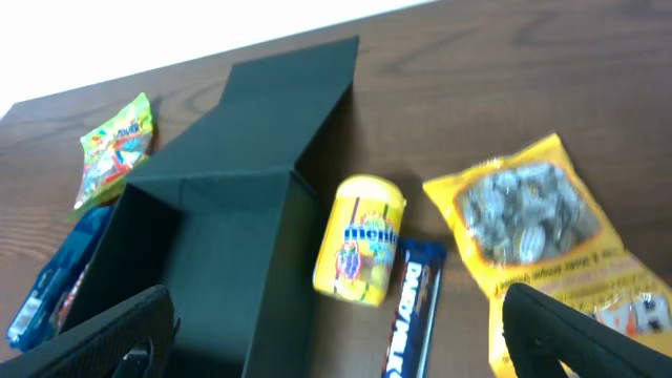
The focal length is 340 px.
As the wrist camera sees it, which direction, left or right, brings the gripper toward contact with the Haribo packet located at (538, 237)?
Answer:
right
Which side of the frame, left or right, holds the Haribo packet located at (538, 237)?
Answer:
right
